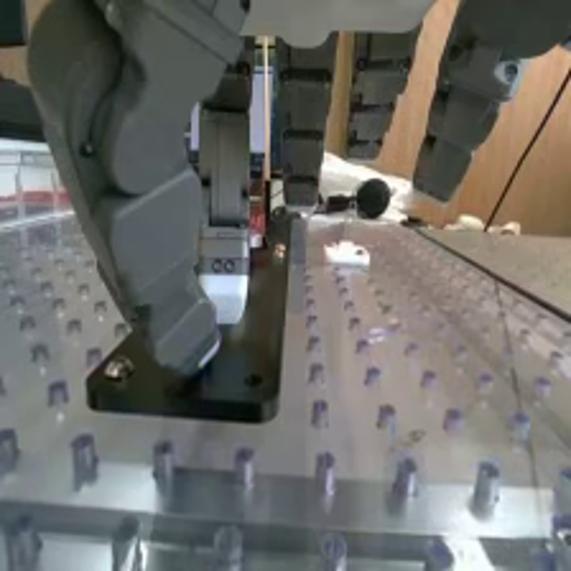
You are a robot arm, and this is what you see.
Operator: For this image, is the camera closer to the black bar near column 266, row 335 or not, when compared with the surface at column 172, row 460?
Robot: No
Operator: Is the surface at column 551, row 243 nearer the camera than the surface at column 534, row 169, or is it the reverse?
Robot: The surface at column 551, row 243
Operator: Range to the surface at column 205, row 508?
Robot: 9.1 cm
Operator: How much distance separates the camera from the surface at column 554, row 67?
Robot: 259.8 cm
Operator: Is the surface at column 289, row 368 or the surface at column 490, row 172 the nearer one?
Robot: The surface at column 289, row 368
Operator: How much distance lies between the surface at column 205, row 508 and the black bar near column 266, row 335, point to point?
Robot: 7.7 cm
